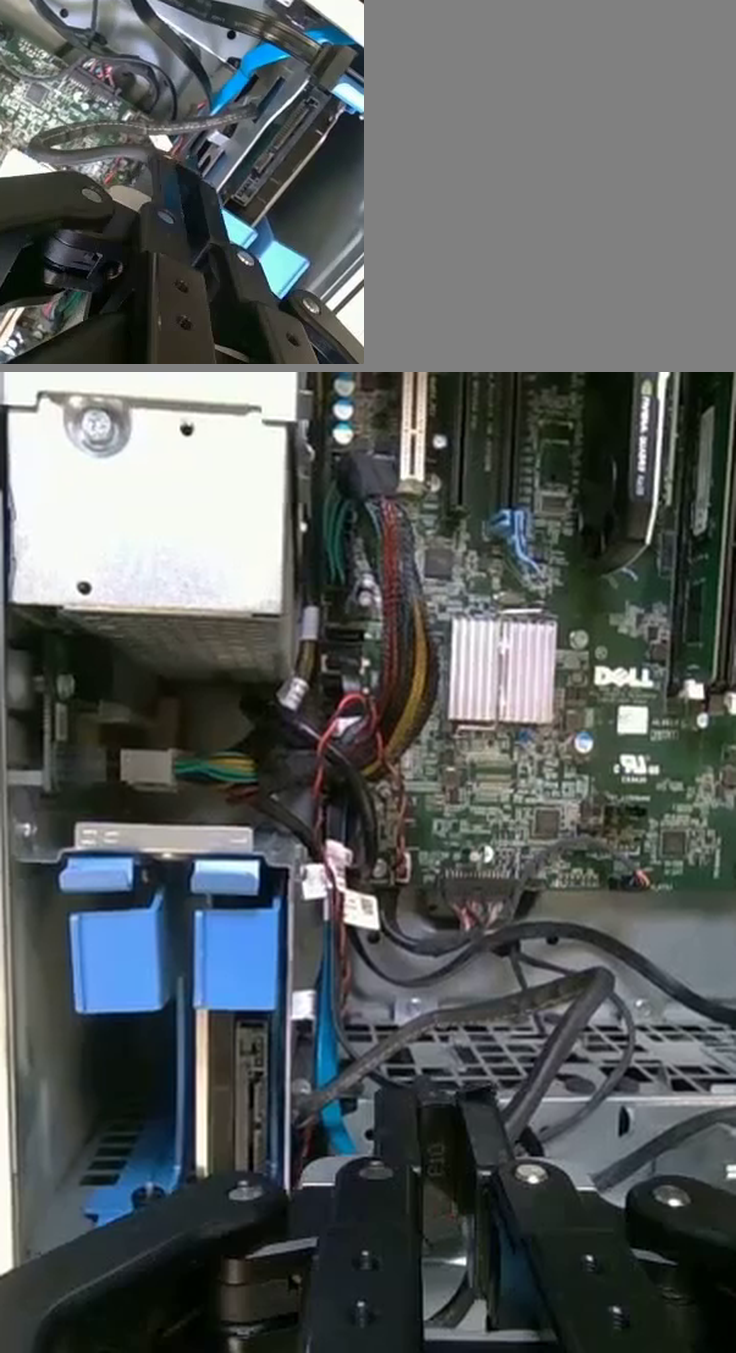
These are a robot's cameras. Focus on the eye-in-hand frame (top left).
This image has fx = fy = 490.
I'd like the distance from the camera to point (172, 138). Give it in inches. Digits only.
11.5

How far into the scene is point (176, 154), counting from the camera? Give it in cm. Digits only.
28.8

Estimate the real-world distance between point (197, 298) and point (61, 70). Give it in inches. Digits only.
10.5

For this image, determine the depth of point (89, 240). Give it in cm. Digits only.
10.4

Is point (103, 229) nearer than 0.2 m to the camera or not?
Yep

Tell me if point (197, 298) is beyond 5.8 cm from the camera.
Yep

